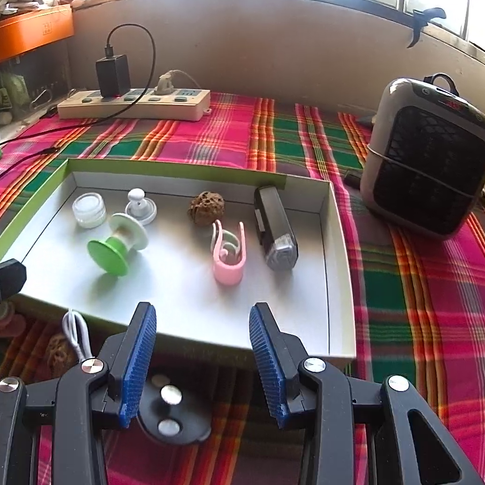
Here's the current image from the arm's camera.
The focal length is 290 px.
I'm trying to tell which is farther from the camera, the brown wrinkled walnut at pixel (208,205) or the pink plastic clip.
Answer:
the brown wrinkled walnut
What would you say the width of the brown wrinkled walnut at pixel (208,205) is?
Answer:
around 29 mm
